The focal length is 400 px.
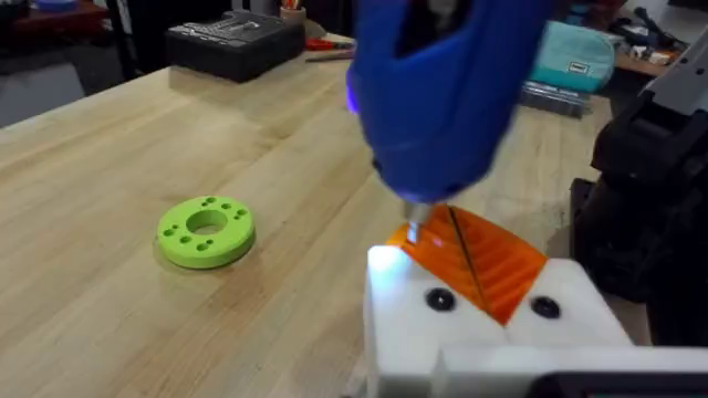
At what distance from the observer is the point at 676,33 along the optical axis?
152.4 centimetres

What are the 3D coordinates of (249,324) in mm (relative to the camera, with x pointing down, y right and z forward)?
(99, -82, 327)

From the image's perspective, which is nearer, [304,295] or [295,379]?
[295,379]

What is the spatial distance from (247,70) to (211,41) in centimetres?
7.3

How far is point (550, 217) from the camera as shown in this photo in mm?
483

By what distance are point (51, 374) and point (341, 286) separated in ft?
0.730

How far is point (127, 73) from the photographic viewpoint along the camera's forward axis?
242.7cm

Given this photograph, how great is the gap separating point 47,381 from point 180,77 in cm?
55.3

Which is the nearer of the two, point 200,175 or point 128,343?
point 128,343

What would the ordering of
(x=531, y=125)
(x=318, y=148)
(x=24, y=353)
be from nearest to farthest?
1. (x=24, y=353)
2. (x=318, y=148)
3. (x=531, y=125)

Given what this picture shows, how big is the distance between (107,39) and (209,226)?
11.025ft

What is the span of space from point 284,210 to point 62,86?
1.300 metres

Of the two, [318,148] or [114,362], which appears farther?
[318,148]

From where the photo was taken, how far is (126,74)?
7.982 ft

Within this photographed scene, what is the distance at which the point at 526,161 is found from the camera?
586 mm

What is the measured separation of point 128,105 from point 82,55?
2849 millimetres

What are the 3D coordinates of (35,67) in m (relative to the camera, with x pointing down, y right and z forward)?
(-0.421, -0.980, 1.253)

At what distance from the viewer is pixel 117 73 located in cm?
264.1

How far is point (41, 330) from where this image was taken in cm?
30.7

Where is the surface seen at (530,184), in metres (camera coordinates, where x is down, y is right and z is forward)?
(-0.025, 0.240, 0.538)

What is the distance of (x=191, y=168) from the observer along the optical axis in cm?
49.3

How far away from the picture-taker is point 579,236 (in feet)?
1.396

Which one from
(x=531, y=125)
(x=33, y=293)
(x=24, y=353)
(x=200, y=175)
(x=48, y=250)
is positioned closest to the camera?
(x=24, y=353)
